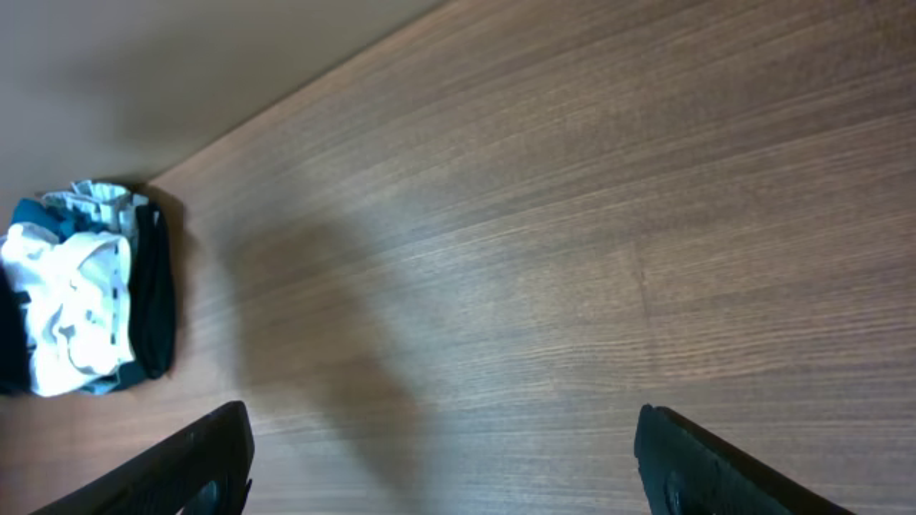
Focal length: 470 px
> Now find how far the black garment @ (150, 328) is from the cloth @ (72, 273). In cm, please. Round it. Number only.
10
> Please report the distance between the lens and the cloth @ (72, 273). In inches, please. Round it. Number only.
21
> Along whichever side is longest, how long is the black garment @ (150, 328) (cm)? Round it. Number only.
24
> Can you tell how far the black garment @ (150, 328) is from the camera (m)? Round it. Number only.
0.58
